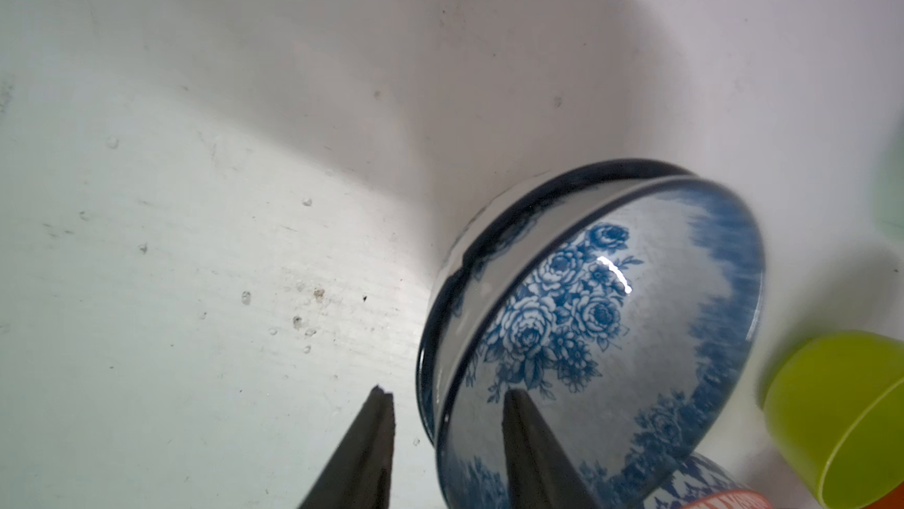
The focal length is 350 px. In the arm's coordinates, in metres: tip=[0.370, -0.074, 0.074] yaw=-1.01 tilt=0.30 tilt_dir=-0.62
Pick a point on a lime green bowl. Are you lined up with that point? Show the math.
Lime green bowl: at (859, 399)
Where the gripper would land: (412, 278)
Gap right in the image ≈ 0.236 m
Gap up in the image ≈ -0.081 m
Image right, in the arm's axes = (cos(yaw), sin(yaw)) = (cos(-1.01), sin(-1.01)) = (0.532, -0.847)
Image up, in the arm's axes = (-sin(yaw), cos(yaw)) = (0.847, 0.532)
Move = gap right · image right + gap up · image up = 0.236 · (0.532, -0.847) + (-0.081) · (0.847, 0.532) = (0.057, -0.243) m
Goal = tip + move = (0.370, -0.074) + (0.057, -0.243) = (0.427, -0.317) m
Distance to move = √(0.057² + (-0.243)²) = 0.250 m
Lined up (within 0.02 m)? 0.250 ≥ 0.02, so no
